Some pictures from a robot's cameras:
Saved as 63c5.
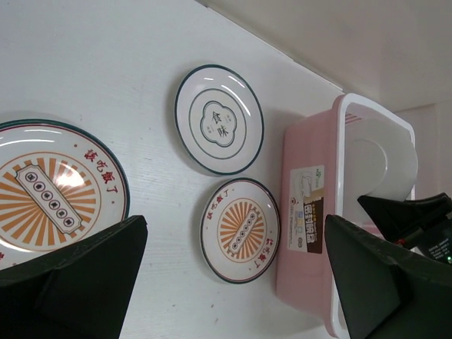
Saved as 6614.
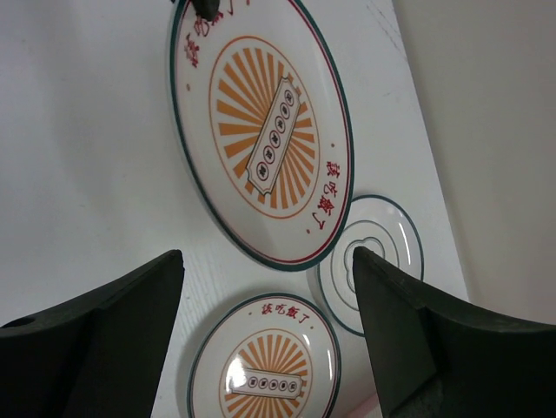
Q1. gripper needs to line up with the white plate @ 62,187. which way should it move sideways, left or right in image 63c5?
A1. Left.

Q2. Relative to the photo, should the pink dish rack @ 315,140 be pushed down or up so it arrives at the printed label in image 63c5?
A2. Down.

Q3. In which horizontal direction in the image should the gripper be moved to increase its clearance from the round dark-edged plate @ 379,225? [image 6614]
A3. Left.

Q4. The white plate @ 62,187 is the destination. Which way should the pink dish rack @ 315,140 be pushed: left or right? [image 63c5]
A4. Left.

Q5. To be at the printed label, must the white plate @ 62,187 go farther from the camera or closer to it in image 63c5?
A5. Farther.

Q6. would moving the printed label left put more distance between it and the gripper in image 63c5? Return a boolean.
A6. False

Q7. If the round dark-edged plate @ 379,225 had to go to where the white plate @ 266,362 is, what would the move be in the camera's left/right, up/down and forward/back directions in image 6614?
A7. Left by 148 millimeters, then down by 142 millimeters, then back by 93 millimeters.

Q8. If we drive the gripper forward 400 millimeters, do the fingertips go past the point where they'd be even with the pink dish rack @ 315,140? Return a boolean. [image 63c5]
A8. True

